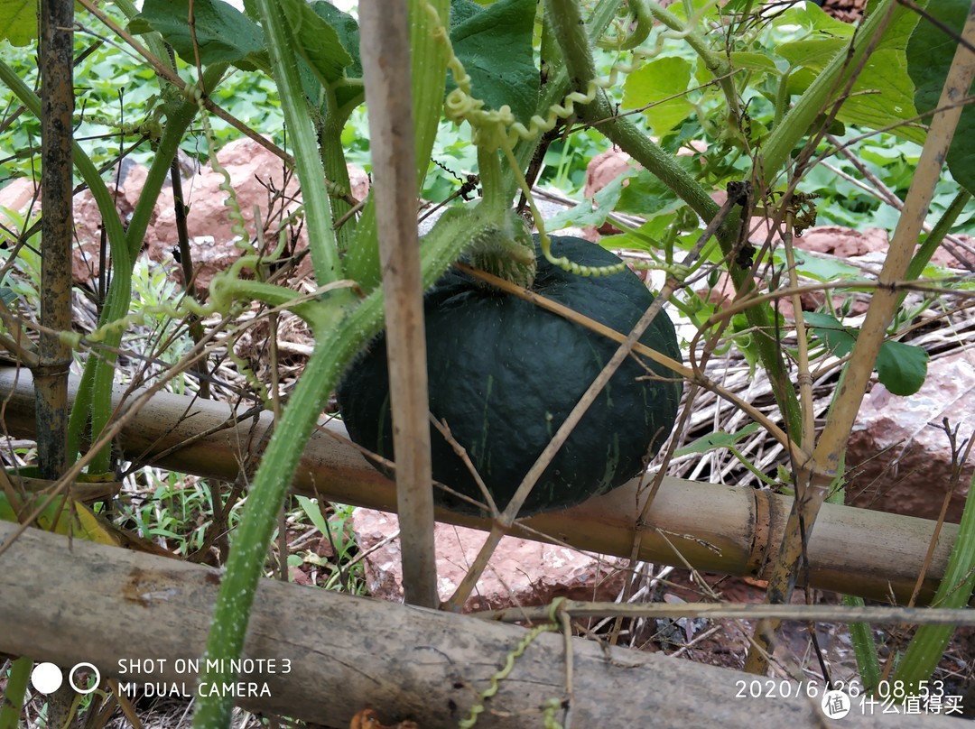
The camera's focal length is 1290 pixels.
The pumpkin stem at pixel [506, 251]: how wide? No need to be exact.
28mm
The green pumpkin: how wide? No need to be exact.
160mm
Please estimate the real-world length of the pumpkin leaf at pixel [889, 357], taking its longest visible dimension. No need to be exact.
69mm
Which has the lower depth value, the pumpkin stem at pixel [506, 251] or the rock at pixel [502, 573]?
the pumpkin stem
